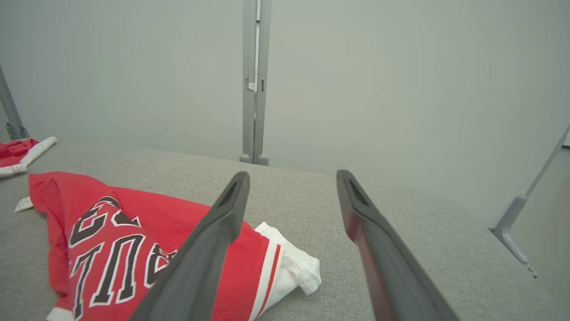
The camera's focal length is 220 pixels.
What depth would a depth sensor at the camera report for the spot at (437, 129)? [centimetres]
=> 69.7
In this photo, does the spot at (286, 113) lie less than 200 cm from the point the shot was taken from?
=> Yes.
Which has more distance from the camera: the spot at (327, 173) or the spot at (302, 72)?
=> spot at (327, 173)
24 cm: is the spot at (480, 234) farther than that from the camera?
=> Yes.
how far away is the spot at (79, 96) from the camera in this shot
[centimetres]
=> 80.0
